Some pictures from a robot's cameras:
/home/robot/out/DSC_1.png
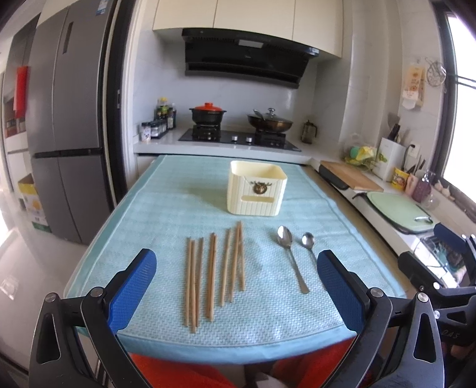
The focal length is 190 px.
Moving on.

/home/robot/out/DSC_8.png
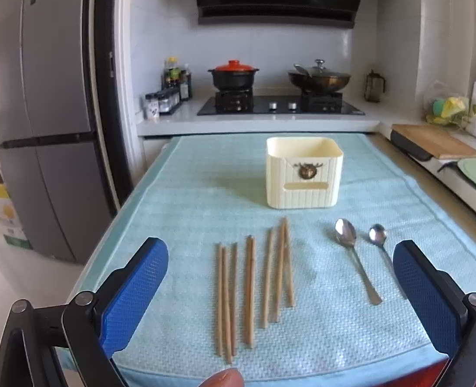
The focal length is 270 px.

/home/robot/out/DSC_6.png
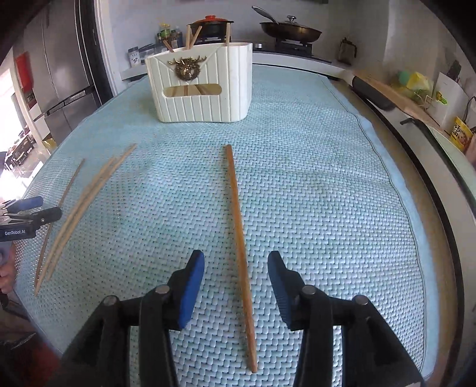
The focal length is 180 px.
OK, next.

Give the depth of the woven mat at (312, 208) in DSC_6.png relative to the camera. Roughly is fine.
Maybe 173 mm.
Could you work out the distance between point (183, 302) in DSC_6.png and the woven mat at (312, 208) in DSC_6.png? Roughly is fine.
Straight line: 150 mm.
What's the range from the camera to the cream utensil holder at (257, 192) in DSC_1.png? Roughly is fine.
Estimated at 533 mm.
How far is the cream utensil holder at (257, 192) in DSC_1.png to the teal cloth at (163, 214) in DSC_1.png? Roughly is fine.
About 278 mm apart.
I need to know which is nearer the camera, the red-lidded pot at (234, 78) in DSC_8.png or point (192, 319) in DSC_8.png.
Should be point (192, 319) in DSC_8.png.
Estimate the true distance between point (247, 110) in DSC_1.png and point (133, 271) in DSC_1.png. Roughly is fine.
approx 1546 mm
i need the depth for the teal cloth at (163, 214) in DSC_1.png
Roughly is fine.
It's about 523 mm away.
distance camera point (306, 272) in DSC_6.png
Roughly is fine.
Maybe 136 mm.
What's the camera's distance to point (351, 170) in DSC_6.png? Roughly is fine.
The depth is 208 mm.
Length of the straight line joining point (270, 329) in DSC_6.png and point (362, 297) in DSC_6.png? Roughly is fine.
They're about 76 mm apart.
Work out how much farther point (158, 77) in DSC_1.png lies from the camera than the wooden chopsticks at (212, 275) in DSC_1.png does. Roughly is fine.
Close to 775 mm.
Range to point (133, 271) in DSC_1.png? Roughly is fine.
Somewhere near 80 mm.
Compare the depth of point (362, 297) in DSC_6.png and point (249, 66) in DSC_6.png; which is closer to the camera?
The nearer one is point (362, 297) in DSC_6.png.
